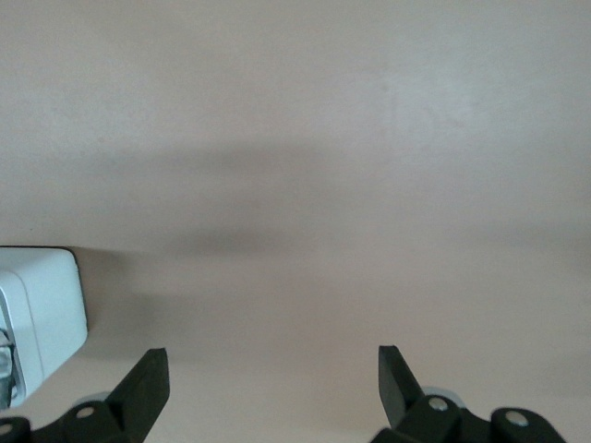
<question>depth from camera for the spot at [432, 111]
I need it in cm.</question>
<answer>~38.8cm</answer>
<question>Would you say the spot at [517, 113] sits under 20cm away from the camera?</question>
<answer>no</answer>
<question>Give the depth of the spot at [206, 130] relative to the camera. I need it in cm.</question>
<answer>~41.3cm</answer>
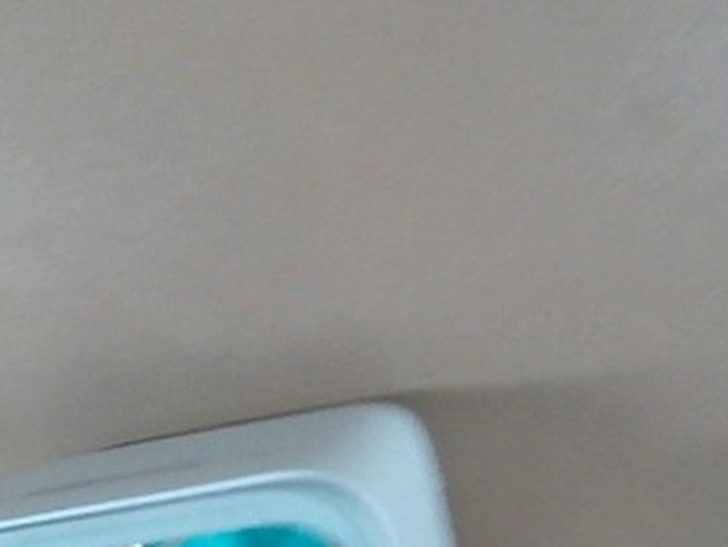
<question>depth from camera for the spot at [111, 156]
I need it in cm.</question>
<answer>~33.6cm</answer>
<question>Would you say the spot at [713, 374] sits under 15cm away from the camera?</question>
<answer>no</answer>
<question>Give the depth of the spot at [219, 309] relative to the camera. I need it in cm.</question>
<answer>~33.2cm</answer>
